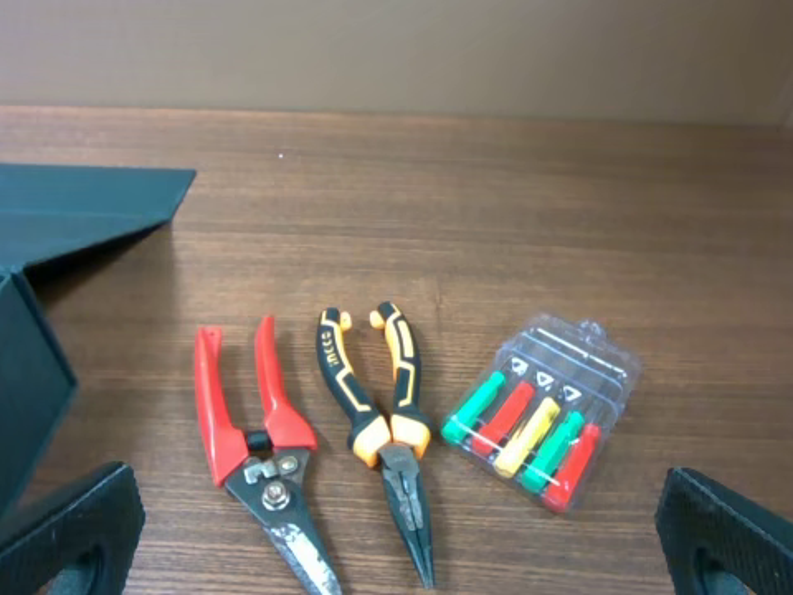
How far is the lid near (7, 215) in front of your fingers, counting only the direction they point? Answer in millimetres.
321 millimetres
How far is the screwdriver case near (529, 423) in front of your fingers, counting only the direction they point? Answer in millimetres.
154 millimetres
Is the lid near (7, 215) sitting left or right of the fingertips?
Left
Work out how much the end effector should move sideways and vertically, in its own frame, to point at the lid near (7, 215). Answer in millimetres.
Left 304 millimetres, down 42 millimetres
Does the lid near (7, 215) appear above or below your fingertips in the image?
Above
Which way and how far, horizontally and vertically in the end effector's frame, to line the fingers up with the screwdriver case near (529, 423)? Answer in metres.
Right 0.065 metres, down 0.104 metres
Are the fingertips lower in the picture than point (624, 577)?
No
